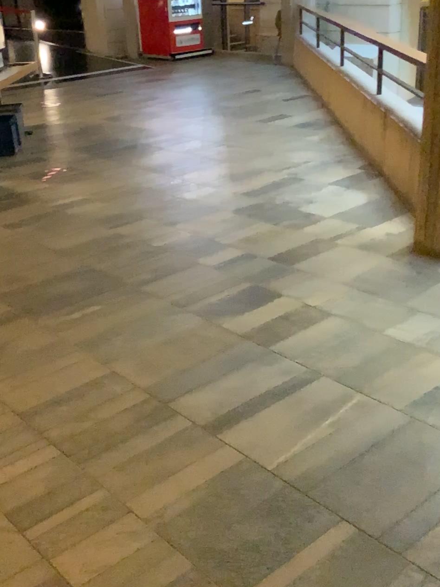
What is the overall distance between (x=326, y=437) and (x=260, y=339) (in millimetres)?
781

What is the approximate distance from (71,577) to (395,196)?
3589 millimetres

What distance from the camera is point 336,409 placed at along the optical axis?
2.84 m

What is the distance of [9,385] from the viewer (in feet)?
10.2

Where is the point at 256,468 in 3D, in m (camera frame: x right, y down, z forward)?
(0.12, 0.60, 2.53)

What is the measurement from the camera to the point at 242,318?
3570mm

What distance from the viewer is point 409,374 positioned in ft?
9.97

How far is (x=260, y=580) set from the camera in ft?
6.79

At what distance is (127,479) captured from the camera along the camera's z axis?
8.23ft

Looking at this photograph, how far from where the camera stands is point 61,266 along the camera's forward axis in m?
4.31

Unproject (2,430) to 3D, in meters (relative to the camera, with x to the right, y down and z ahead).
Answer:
(-0.83, 0.52, 2.80)

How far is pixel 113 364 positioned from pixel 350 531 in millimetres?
1373

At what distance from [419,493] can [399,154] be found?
2.84 metres

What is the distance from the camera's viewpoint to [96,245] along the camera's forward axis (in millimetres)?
4590

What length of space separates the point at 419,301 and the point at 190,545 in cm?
192

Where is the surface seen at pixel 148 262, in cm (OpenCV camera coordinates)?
(-42, -18, 429)

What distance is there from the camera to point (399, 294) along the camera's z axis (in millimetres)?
3734
